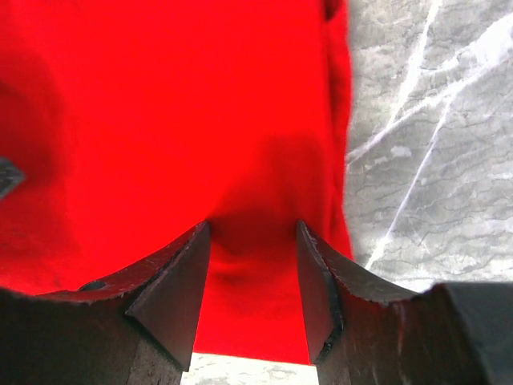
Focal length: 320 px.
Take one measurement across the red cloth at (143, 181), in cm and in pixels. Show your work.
Real span ≈ 16.5 cm
Edge pixels: (26, 181), (342, 181)
Span in pixels = 342 − 26 = 316 px
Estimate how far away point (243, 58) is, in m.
0.131
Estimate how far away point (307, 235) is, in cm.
12.3
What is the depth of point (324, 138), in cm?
13.7
